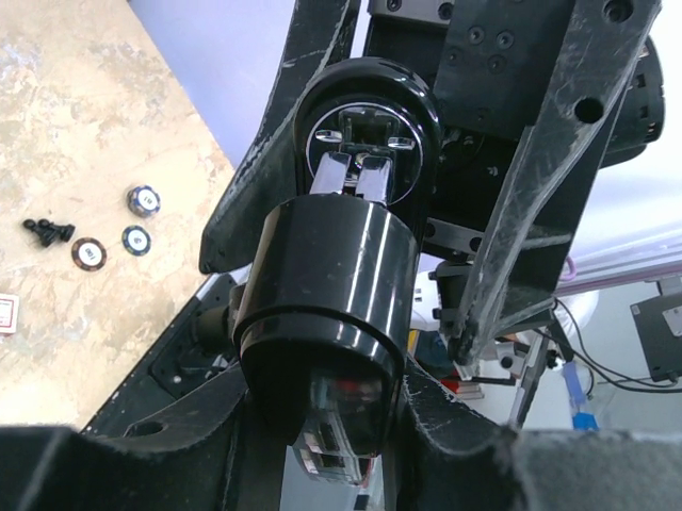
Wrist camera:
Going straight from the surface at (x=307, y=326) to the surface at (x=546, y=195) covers 0.079 meters.
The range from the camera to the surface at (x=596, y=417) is 2.758 meters.
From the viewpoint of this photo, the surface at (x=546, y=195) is 0.119 meters away.
